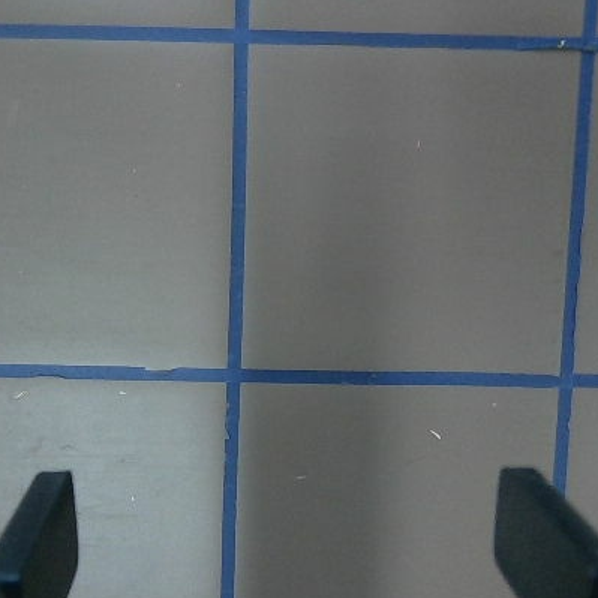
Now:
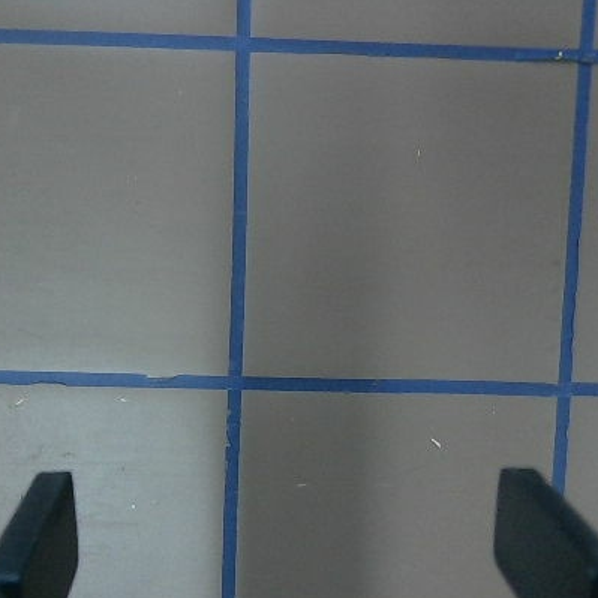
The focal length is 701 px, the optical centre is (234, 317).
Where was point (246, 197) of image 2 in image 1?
[244, 189]
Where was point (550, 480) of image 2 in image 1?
[551, 474]
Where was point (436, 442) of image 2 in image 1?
[436, 434]
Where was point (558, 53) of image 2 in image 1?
[560, 41]
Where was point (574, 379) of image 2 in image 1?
[576, 371]
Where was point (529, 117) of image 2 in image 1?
[530, 107]
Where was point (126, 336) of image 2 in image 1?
[125, 329]
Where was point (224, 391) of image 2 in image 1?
[222, 384]
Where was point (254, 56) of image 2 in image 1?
[252, 48]
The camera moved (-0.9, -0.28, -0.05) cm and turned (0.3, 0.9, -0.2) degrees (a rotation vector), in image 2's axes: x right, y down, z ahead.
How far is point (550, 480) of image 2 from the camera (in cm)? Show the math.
Same point in image 1: (551, 474)
Lens distortion: small
Corrected for the turn = (551, 474) rotated by (-0.3, -0.9, 0.2) degrees = (538, 478)
Shift in x = 538 - 550 = -12 px
Pixels from centre = 538 - 234 = 304 px
Depth = (focal length * move right - pixels from centre * move ahead) / shift = (701 * (-0.9) - 304 * (-0.05)) / (-12) = (-630.9 - (-15.2)) / (-12) = -615.7 / (-12) = 51.3 cm
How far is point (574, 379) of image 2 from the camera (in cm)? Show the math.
Same point in image 1: (576, 371)
Lens distortion: small
Corrected for the turn = (576, 371) rotated by (-0.3, -0.9, 0.2) degrees = (562, 375)
Shift in x = 562 - 574 = -12 px
Pixels from centre = 562 - 234 = 328 px
Depth = (focal length * move right - pixels from centre * move ahead) / shift = (701 * (-0.9) - 328 * (-0.05)) / (-12) = (-630.9 - (-16.4)) / (-12) = -614.5 / (-12) = 51.2 cm
